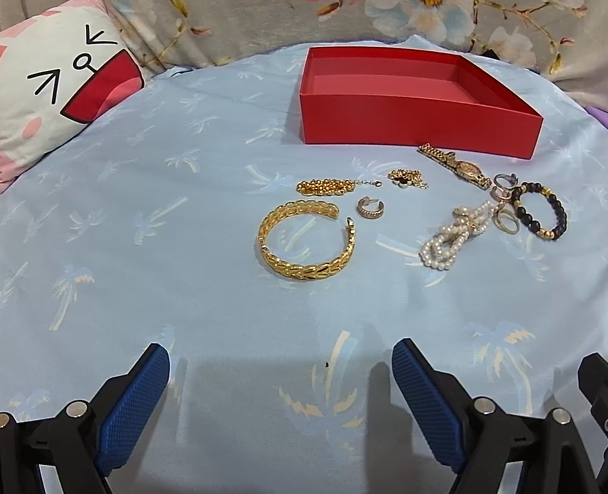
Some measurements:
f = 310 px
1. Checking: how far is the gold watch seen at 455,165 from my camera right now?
9.0 in
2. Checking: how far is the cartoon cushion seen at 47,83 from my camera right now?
12.5 in
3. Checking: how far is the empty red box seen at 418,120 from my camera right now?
9.5 in
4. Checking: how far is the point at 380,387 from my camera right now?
4.7 in
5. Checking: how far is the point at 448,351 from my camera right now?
4.9 in
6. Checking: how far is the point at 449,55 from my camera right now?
14.7 in
